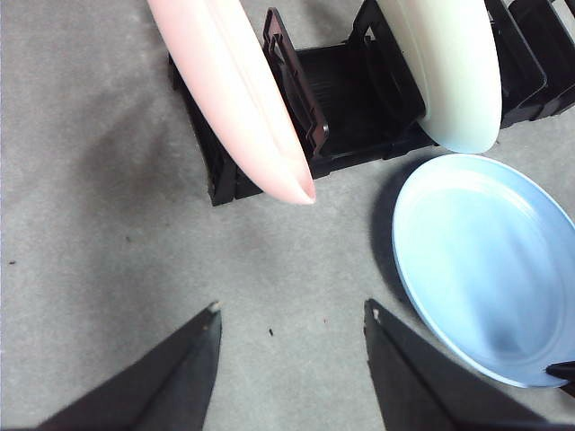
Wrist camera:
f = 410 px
required lateral move for the dish rack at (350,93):
right
Cam-frame end effector up/down to face the dish rack:
up
sensor-to-dish rack distance:
37.7 centimeters
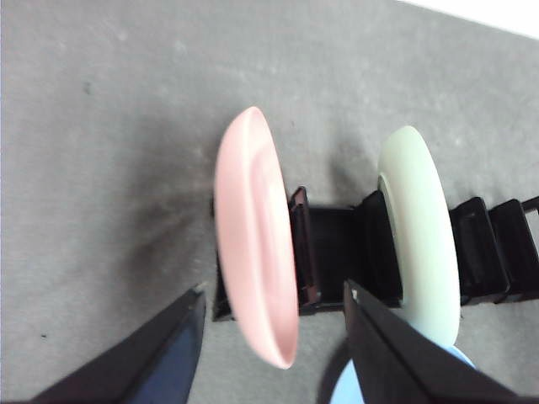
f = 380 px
required lateral move for the pink plate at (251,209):
left
sensor-to-pink plate distance:
23.1 centimeters
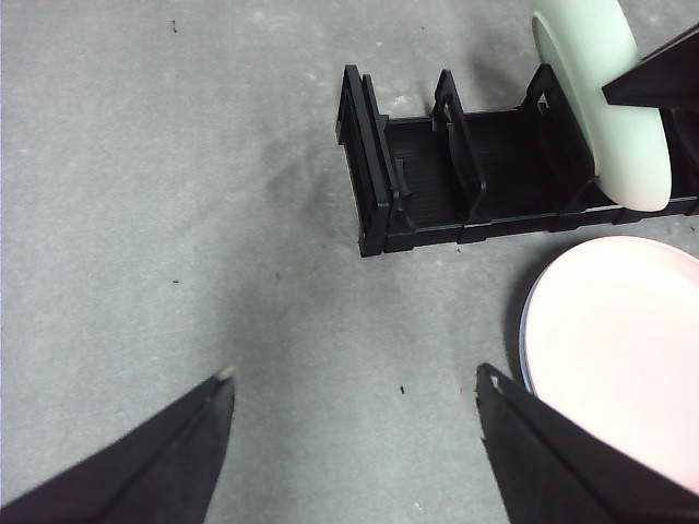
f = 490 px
required lateral move for the pink plate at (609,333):
right
sensor-to-pink plate distance:
38.5 centimeters
